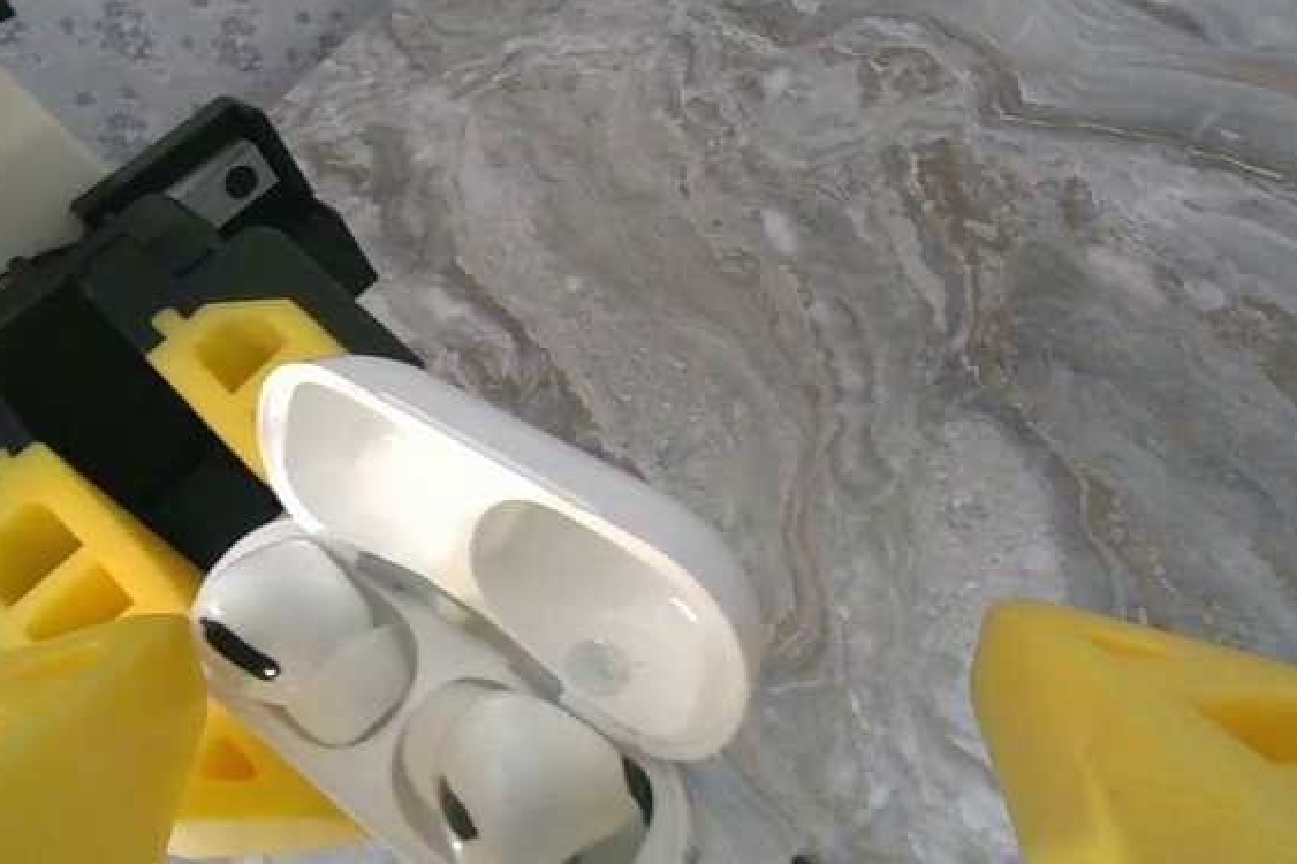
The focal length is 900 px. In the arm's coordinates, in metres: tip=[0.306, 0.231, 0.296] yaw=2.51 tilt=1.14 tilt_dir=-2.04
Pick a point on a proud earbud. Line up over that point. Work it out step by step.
Proud earbud: at (282, 611)
Spot straight below the gripper: (589, 652)
Gap right in the picture ≈ -0.024 m
Gap up in the picture ≈ 0.001 m
Picture right, in the arm's axes = (cos(yaw), sin(yaw)) = (cos(2.51), sin(2.51)) = (-0.807, 0.590)
Picture up, in the arm's axes = (-sin(yaw), cos(yaw)) = (-0.590, -0.807)
Move = gap right * picture right + gap up * picture up = -0.024 * (-0.807, 0.590) + 0.001 * (-0.590, -0.807) = (0.019, -0.015) m
Goal = tip + move = (0.306, 0.231) + (0.019, -0.015) = (0.325, 0.216) m
Length of the move = sqrt(0.019^2 + (-0.015)^2) = 0.024 m
Lined up before moving (within 0.02 m)? 0.024 >= 0.02, so no
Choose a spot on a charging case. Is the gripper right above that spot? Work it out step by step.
Charging case: at (533, 570)
Spot straight below the gripper: (589, 652)
Gap right in the picture ≈ 0.000 m
Gap up in the picture ≈ 0.003 m
Picture right, in the arm's axes = (cos(yaw), sin(yaw)) = (cos(2.51), sin(2.51)) = (-0.807, 0.590)
Picture up, in the arm's axes = (-sin(yaw), cos(yaw)) = (-0.590, -0.807)
Move = gap right * picture right + gap up * picture up = 0.000 * (-0.807, 0.590) + 0.003 * (-0.590, -0.807) = (-0.002, -0.002) m
Goal = tip + move = (0.306, 0.231) + (-0.002, -0.002) = (0.304, 0.229) m
Length of the move = sqrt((-0.002)^2 + (-0.002)^2) = 0.003 m
Lined up (within 0.02 m)? 0.003 < 0.02, so yes
